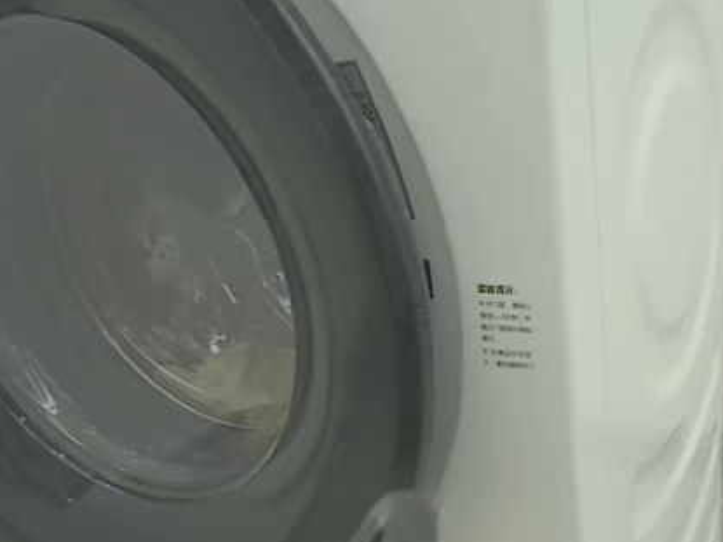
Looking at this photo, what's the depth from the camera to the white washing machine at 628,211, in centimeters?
49.9 centimeters

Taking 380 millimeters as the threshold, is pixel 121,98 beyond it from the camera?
yes

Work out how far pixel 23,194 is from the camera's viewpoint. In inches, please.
26.9 inches

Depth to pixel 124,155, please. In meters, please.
0.626 meters

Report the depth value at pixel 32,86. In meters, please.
0.622 meters

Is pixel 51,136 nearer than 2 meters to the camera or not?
yes

